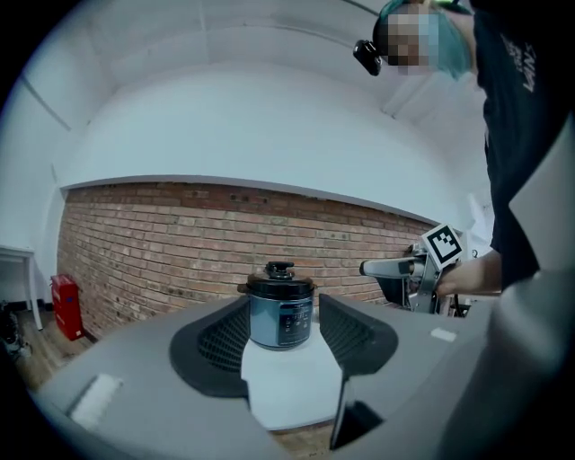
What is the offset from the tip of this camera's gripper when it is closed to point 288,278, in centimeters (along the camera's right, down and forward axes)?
(-0.1, 11.3, 33.3)

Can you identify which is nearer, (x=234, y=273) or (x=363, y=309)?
(x=363, y=309)

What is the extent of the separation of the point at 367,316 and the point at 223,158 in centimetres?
83.3

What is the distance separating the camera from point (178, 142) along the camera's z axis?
0.62m

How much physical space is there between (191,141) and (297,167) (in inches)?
26.27

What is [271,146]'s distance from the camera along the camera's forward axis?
72.3 centimetres

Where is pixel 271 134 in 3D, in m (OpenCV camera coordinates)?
(-0.093, -0.592, 0.741)

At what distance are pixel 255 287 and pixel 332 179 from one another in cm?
71.4

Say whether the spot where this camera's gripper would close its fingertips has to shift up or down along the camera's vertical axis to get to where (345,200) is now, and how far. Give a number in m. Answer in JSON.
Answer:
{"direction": "up", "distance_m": 0.236}

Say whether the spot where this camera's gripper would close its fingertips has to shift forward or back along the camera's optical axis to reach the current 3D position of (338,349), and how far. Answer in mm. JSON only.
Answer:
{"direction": "back", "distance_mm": 31}

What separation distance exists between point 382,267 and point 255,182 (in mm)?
674

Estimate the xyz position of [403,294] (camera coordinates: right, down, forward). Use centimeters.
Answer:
(23.6, 13.2, 20.7)

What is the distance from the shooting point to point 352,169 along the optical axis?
32.11 inches

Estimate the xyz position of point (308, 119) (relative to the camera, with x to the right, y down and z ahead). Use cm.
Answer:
(16.1, -80.4, 83.1)

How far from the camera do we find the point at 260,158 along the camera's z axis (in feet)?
2.28

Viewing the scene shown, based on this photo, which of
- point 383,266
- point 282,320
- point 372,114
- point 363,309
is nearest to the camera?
point 363,309

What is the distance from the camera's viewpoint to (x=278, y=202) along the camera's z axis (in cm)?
81.2

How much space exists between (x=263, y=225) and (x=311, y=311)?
523 millimetres

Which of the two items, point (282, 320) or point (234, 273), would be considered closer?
point (282, 320)

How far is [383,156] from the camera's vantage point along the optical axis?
932 mm

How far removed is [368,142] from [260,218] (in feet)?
3.59

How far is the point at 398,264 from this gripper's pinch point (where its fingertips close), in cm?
19.3

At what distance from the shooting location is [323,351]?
0.34m

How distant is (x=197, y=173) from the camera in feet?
2.00

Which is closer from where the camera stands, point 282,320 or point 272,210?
point 282,320

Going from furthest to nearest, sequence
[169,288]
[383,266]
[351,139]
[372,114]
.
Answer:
[372,114] → [351,139] → [169,288] → [383,266]

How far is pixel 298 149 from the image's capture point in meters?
0.76
